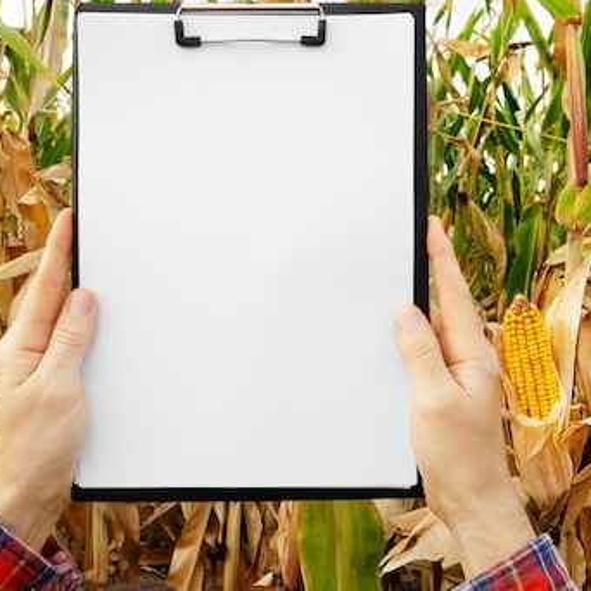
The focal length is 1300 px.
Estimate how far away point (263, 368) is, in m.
0.880
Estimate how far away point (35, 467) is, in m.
0.837
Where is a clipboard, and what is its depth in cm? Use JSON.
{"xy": [249, 246], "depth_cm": 87.4}
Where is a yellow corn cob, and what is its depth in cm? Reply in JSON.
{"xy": [529, 358], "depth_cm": 108.1}
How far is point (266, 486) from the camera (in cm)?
87.0
